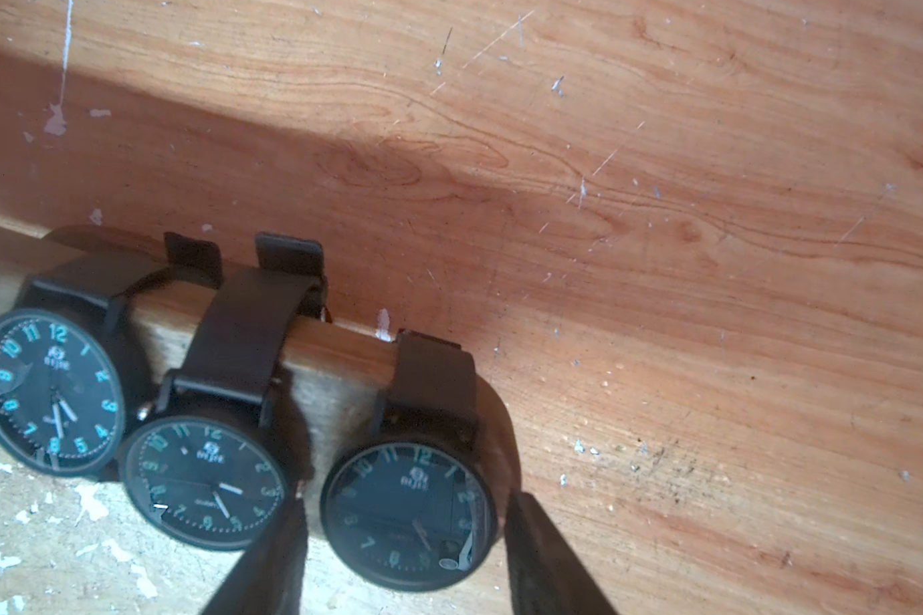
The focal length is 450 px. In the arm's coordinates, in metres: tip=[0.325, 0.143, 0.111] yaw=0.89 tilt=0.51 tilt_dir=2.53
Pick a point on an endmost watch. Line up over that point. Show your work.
Endmost watch: at (406, 512)
Spot straight below the gripper: (411, 511)
Error right in the picture ≈ -0.002 m
Error up in the picture ≈ -0.001 m
Picture right, in the arm's axes = (cos(yaw), sin(yaw)) = (cos(0.89), sin(0.89)) = (0.629, 0.777)
Picture up, in the arm's axes = (-sin(yaw), cos(yaw)) = (-0.777, 0.629)
Move = error right * picture right + error up * picture up = -0.002 * (0.629, 0.777) + (-0.001) * (-0.777, 0.629) = (0.000, -0.002) m
Goal = tip + move = (0.325, 0.143) + (0.000, -0.002) = (0.325, 0.141) m
Length of the move = sqrt(0.000^2 + (-0.002)^2) = 0.002 m
Lined up before the move (within 0.02 m)? 0.002 < 0.02, so yes
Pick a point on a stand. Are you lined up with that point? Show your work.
Stand: at (342, 373)
Spot straight below the gripper: (411, 511)
Error right in the picture ≈ -0.016 m
Error up in the picture ≈ 0.027 m
Picture right, in the arm's axes = (cos(yaw), sin(yaw)) = (cos(0.89), sin(0.89)) = (0.629, 0.777)
Picture up, in the arm's axes = (-sin(yaw), cos(yaw)) = (-0.777, 0.629)
Move = error right * picture right + error up * picture up = -0.016 * (0.629, 0.777) + 0.027 * (-0.777, 0.629) = (-0.031, 0.005) m
Goal = tip + move = (0.325, 0.143) + (-0.031, 0.005) = (0.294, 0.148) m
Length of the move = sqrt((-0.031)^2 + 0.005^2) = 0.031 m
Lined up (within 0.02 m)? 0.031 >= 0.02, so no
